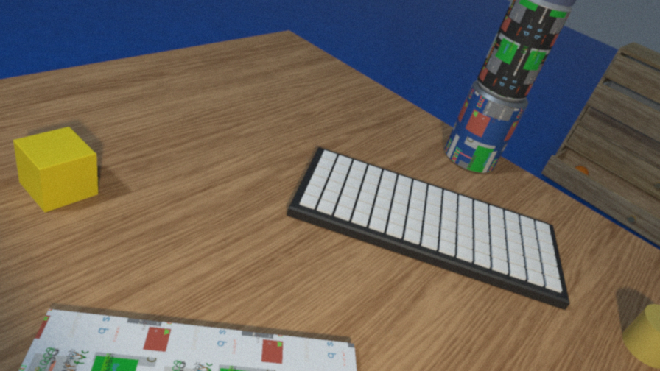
Q1. From where this photo was taken, how far away is the can at 482,130? A rough figure will do.
A1. 66 centimeters

Q2. Can you estimate how far the block at 56,168 is from the can at 482,130? A rough figure will do.
A2. 49 centimeters

Q3. Compute the depth of the keyboard at 432,226 in camera coordinates. A rough figure will do.
A3. 56 centimeters

Q4. Let me know the depth of the block at 56,168. A rough figure will do.
A4. 45 centimeters

Q5. Say which is nearer to the lens: the spot at pixel 149,333 or the spot at pixel 383,99.
A5. The spot at pixel 149,333

Q6. Check: the spot at pixel 527,64 nearer than 100 centimeters to camera? (Y/N)
A6. Y

